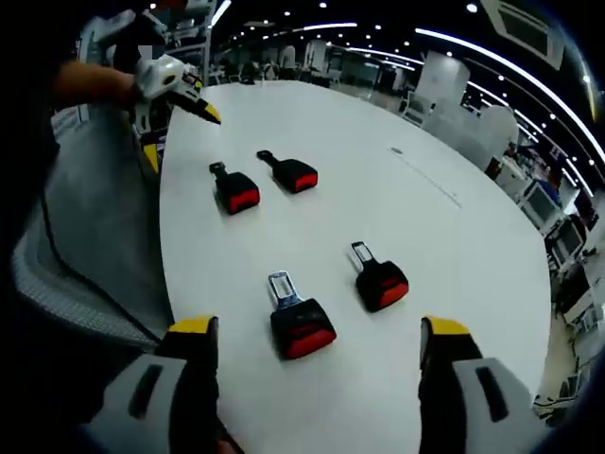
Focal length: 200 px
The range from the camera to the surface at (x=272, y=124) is 533 mm.
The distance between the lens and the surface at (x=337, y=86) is 3780 mm.
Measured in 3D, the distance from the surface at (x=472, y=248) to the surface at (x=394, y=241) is 191 mm.
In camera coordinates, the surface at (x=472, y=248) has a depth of 288 mm.
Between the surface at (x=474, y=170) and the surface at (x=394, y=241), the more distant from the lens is the surface at (x=474, y=170).
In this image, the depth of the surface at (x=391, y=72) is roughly 3223 mm.
